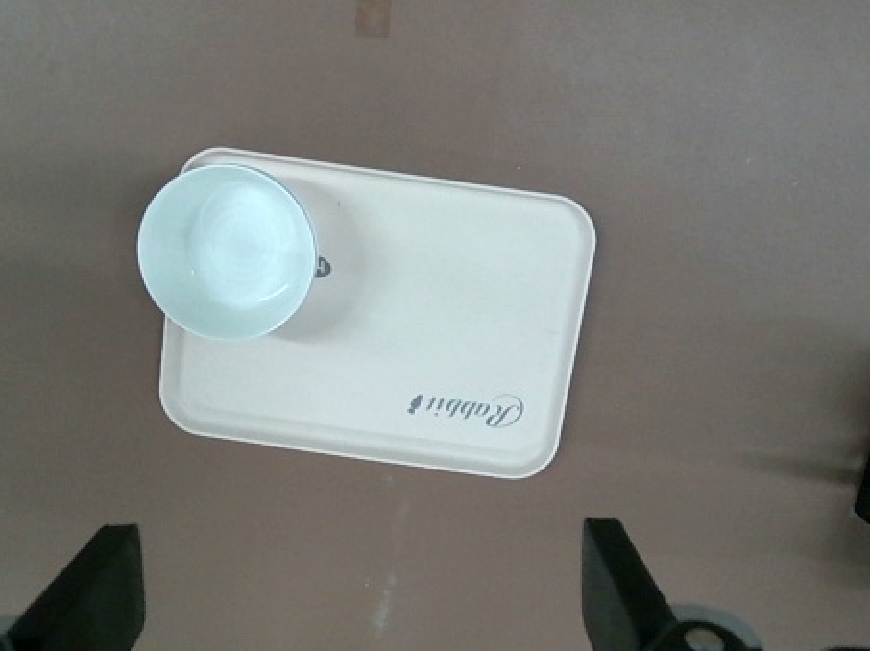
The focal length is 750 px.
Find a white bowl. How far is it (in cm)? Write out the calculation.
Location: (225, 235)
Edges: (139, 251), (315, 251)
Span in the image = 315 - 139 = 176 px
True span ≈ 11.8 cm
Depth = focal length × true span / span in the image = 750 × 11.8 / 176 = 50.3 cm
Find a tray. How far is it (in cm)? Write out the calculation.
Location: (427, 356)
Edges: (353, 455), (393, 174)
Span in the image = √((393 - 353)² + (455 - 174)²) = 284 px
True span ≈ 22.1 cm
Depth = focal length × true span / span in the image = 750 × 22.1 / 284 = 58.4 cm
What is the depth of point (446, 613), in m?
0.61
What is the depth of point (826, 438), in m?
0.57
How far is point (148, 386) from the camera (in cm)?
57.8
